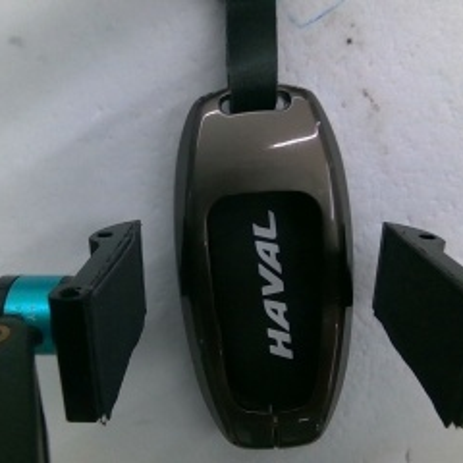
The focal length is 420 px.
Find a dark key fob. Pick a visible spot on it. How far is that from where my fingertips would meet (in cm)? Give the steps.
Where the fingertips would meet: pixel (255, 259), depth ~ 11.4 cm
Dark key fob: pixel (261, 207), depth ~ 9.6 cm
Ahead = object depth - fingertip depth = 9.6 - 11.4 = -1.8 cm
Right of the fingertips ~ 0.0 cm
Down from the fingertips ~ -1.3 cm
Total distance = sqrt(ahead**2 + right**2 + down**2) = sqrt((-1.8)**2 + 0.0**2 + (-1.3)**2) = 2.2 cm
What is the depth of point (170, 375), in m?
0.12
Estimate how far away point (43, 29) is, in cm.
10.7
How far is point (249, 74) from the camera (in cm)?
9.4
